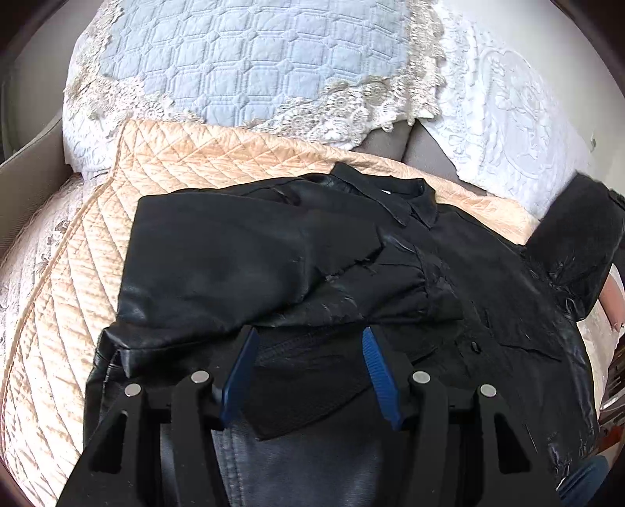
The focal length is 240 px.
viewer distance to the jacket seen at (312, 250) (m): 0.20
